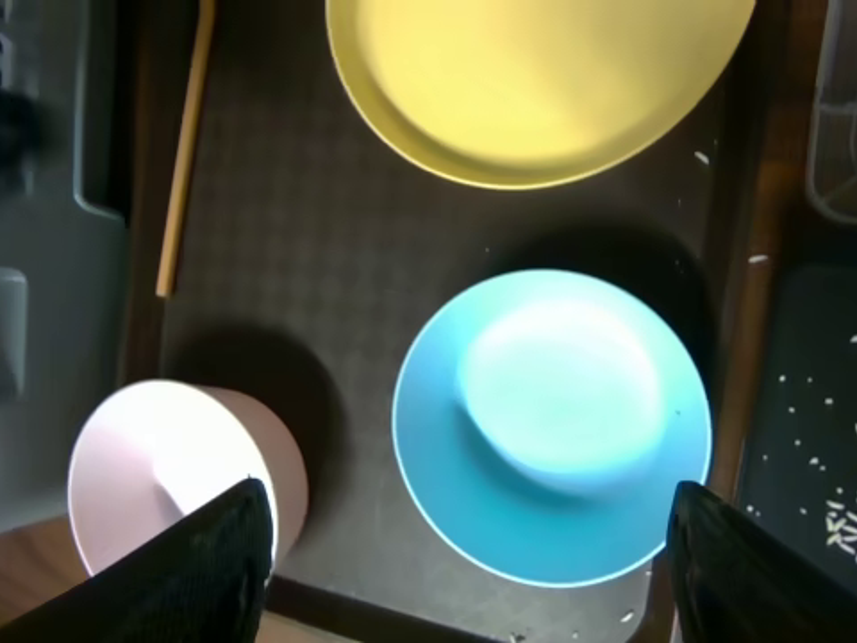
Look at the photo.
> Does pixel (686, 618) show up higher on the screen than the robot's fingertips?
No
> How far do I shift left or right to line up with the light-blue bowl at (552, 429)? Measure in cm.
Right: 4 cm
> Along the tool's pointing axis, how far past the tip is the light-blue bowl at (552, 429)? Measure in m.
0.15 m
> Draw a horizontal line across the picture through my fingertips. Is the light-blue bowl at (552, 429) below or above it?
Above
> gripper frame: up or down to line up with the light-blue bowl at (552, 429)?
Down
